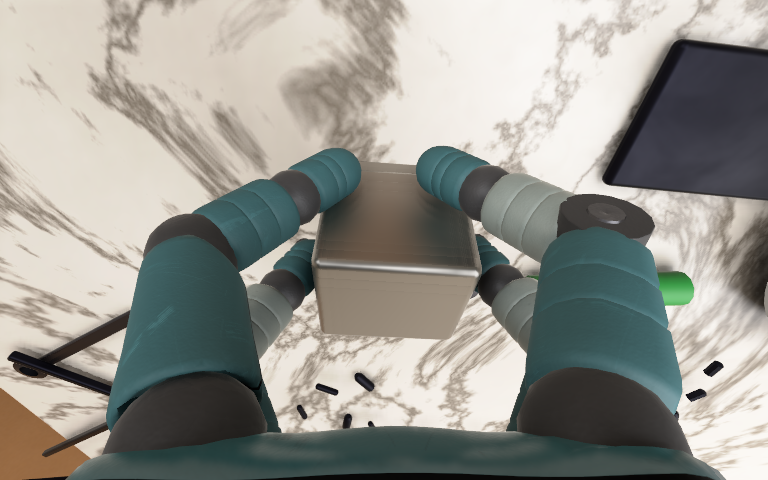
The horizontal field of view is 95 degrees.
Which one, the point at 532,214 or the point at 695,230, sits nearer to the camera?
the point at 532,214

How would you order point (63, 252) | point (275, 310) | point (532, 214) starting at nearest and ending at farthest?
point (532, 214), point (275, 310), point (63, 252)

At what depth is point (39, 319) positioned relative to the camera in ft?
1.24

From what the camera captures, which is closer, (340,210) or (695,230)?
(340,210)

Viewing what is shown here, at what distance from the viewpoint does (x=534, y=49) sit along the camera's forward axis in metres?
0.22

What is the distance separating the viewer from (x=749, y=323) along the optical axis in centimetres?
38.3

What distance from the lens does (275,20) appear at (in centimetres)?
21.3

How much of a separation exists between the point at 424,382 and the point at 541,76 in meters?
0.37

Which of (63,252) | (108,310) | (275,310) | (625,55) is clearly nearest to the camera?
(275,310)

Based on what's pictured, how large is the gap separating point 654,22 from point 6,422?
1948mm

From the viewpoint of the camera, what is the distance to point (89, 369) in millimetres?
434

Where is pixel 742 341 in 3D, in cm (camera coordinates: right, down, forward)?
(41.2, 11.7, 40.2)

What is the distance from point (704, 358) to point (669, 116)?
35.1 centimetres

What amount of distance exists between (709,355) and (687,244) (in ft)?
0.67

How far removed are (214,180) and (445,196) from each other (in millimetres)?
235

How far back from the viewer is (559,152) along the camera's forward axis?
264 millimetres

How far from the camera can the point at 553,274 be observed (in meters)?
0.06

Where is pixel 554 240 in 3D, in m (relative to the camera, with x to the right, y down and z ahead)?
(0.036, 0.000, 0.074)

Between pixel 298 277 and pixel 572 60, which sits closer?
pixel 298 277

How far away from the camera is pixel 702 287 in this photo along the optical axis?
0.35m

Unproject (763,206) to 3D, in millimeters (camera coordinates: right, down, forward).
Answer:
(318, -28, 293)

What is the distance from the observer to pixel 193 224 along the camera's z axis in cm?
7.5

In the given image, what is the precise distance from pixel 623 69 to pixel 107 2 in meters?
0.32
